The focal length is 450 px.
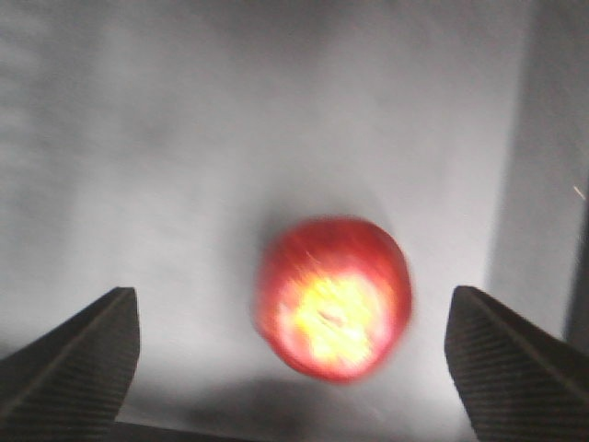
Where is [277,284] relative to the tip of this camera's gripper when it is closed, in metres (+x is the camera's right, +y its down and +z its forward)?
(-0.008, 0.005, 0.084)

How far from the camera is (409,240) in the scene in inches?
9.99

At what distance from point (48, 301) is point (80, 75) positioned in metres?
0.128

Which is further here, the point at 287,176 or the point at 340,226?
the point at 287,176

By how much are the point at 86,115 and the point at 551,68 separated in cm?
25.1

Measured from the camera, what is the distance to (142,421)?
0.875 feet

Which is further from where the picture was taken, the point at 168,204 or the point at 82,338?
the point at 168,204

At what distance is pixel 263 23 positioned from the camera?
24.9 cm

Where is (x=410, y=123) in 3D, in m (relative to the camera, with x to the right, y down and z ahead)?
(0.063, -0.045, 0.249)

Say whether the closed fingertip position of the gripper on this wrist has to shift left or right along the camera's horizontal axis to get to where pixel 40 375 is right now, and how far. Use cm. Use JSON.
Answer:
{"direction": "left", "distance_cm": 4.2}

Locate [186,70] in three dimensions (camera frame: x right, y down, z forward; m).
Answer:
(-0.060, -0.074, 0.252)

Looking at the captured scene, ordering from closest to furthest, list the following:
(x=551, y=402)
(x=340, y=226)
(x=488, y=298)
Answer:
(x=551, y=402) → (x=488, y=298) → (x=340, y=226)

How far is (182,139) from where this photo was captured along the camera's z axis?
254 millimetres

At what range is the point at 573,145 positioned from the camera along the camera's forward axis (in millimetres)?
246

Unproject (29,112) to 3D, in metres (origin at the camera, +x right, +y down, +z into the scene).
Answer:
(-0.147, -0.052, 0.256)

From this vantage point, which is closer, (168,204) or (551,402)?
(551,402)

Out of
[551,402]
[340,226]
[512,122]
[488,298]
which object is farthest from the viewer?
[512,122]

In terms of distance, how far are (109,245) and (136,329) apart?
0.161 meters

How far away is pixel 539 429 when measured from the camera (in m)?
0.075

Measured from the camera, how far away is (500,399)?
9.1 cm

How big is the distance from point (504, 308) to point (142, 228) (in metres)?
0.204

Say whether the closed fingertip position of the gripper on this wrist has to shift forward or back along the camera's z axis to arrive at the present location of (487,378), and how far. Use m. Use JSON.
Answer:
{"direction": "back", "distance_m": 0.025}

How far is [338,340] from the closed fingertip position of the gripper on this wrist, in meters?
0.087

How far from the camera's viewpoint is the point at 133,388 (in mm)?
236

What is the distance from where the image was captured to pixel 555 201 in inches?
9.80

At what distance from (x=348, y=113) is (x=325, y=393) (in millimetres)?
158

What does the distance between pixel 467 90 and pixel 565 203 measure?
0.265 feet
